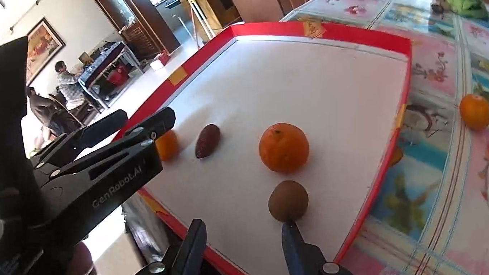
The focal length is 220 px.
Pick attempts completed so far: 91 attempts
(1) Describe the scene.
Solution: A black gripper hovers over a white surface with a red border, where orange and brown items are laid out. It rests on a table with a colorful patterned cover. In the background, people are sitting in a bright room.
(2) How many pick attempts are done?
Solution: 91 pick attempts have been completed.
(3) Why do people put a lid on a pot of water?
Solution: A lid traps heat so the water boils faster.
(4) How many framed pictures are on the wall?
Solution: There is one framed picture on the wall.
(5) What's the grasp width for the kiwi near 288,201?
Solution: around 0.8 in
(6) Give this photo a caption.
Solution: A robot gripper reaches over a red-rimmed white surface with fruit on it.
